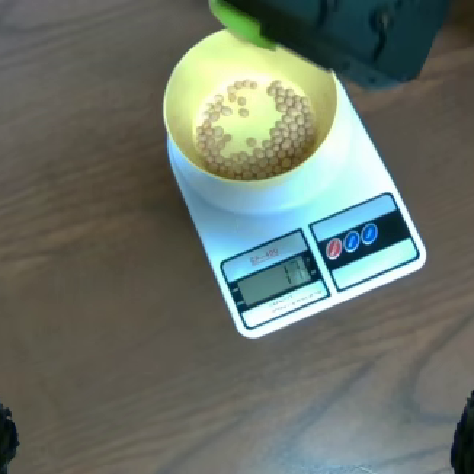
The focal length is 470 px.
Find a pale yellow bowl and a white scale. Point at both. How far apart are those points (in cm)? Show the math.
Pale yellow bowl: at (226, 60), depth ≈ 35.1 cm
White scale: at (300, 259), depth ≈ 35.5 cm
Gap in the image plane ≈ 15.9 cm
Depth gap = 35.5 − 35.1 = 0.4 cm
Straight-line distance = √(gap in the image plane² + depth gap²) = √(15.9² + 0.4²) = 15.9 cm
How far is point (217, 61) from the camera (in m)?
0.35
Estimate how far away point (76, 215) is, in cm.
40.2
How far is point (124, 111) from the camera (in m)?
0.42
